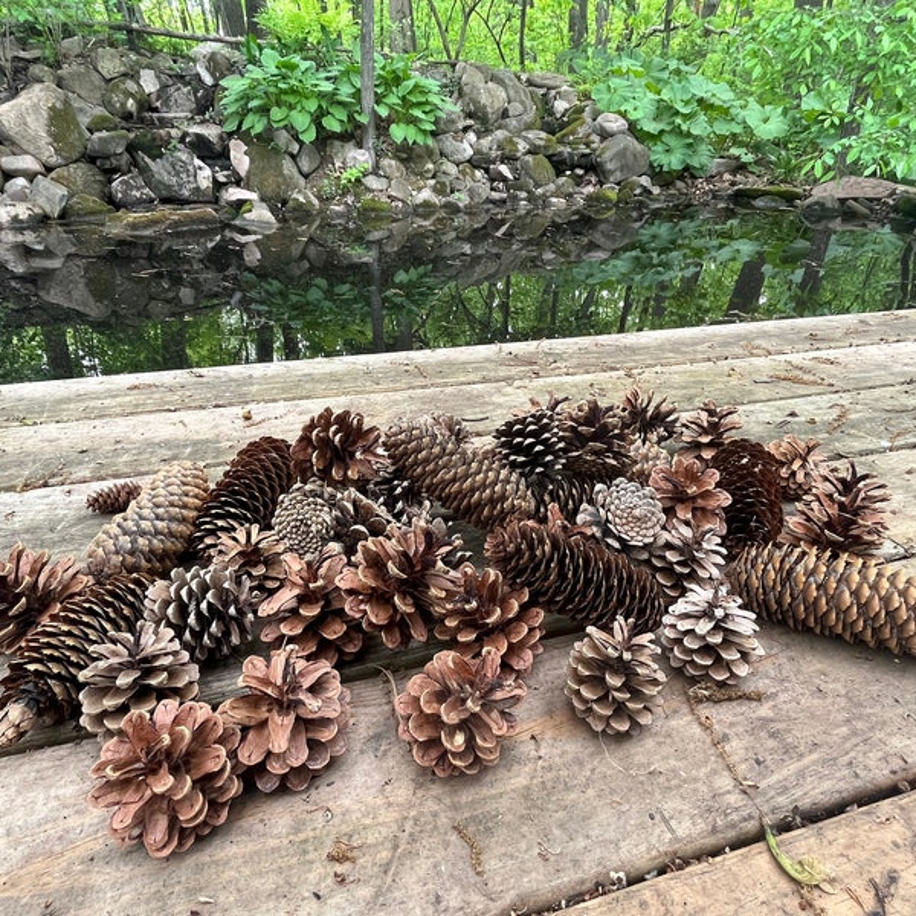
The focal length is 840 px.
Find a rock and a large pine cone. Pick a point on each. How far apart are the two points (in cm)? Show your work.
Rock: at (177, 177), depth ≈ 348.9 cm
Large pine cone: at (574, 576), depth ≈ 49.2 cm
Difference in the image plane ≈ 173.4 cm
Depth difference = 348.9 − 49.2 = 299.7 cm
Distance = √(difference in the image plane² + depth difference²) = √(173.4² + 299.7²) = 346.2 cm
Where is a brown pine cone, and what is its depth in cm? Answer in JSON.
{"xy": [167, 776], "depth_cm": 40.0}
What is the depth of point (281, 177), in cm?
368.4
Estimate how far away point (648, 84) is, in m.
4.565
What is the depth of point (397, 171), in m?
3.935
